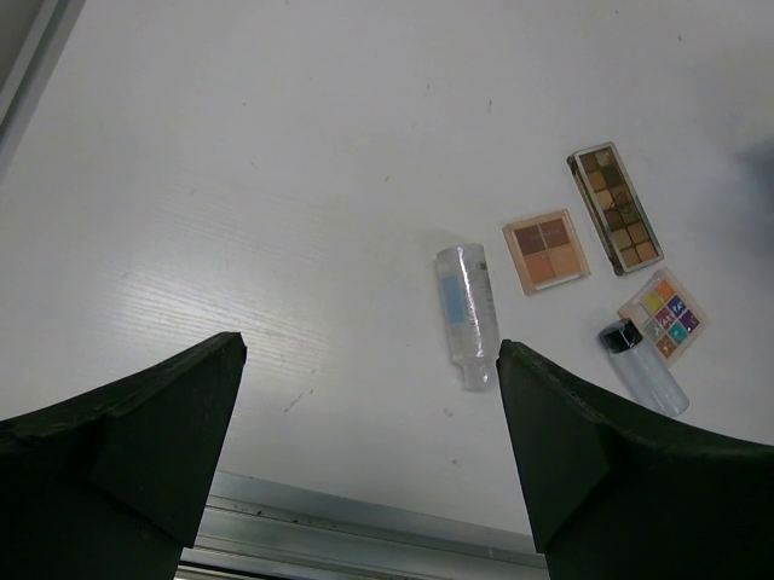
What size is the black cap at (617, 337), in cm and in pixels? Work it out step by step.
Real span: about 3.0 cm
Opposite edges: (605, 344), (637, 328)
Apparent span = sqrt((637 - 605)^2 + (344 - 328)^2) = 36 px
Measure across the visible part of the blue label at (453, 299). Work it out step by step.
Real span: about 3.9 cm
Opposite edges: (450, 276), (457, 323)
Apparent span = sqrt((457 - 450)^2 + (323 - 276)^2) = 48 px
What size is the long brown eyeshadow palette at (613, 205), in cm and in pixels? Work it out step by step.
Real span: about 12.9 cm
Opposite edges: (588, 148), (641, 267)
Apparent span = sqrt((641 - 588)^2 + (267 - 148)^2) = 130 px
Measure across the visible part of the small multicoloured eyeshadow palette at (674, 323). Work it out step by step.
Real span: about 7.2 cm
Opposite edges: (641, 290), (692, 341)
Apparent span = sqrt((692 - 641)^2 + (341 - 290)^2) = 72 px
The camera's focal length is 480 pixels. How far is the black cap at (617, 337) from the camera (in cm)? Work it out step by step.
Distance = focal length * real span / apparent span = 480 * 3.0 / 36 = 40.0 cm
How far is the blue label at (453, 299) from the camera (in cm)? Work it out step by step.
Distance = focal length * real span / apparent span = 480 * 3.9 / 48 = 39.0 cm
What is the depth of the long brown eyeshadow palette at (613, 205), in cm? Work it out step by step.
Distance = focal length * real span / apparent span = 480 * 12.9 / 130 = 47.6 cm
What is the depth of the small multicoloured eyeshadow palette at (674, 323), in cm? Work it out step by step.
Distance = focal length * real span / apparent span = 480 * 7.2 / 72 = 48.0 cm
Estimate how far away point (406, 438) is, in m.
0.39
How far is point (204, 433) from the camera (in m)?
0.12
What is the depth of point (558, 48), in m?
0.49
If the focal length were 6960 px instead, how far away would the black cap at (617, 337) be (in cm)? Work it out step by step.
Distance = focal length * real span / apparent span = 6960 * 3.0 / 36 = 580.0 cm
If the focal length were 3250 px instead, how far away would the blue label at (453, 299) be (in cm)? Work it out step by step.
Distance = focal length * real span / apparent span = 3250 * 3.9 / 48 = 264.1 cm
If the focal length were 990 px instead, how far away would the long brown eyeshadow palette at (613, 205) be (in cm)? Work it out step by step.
Distance = focal length * real span / apparent span = 990 * 12.9 / 130 = 98.2 cm
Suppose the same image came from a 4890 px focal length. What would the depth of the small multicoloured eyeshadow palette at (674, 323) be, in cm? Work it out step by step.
Distance = focal length * real span / apparent span = 4890 * 7.2 / 72 = 489.0 cm
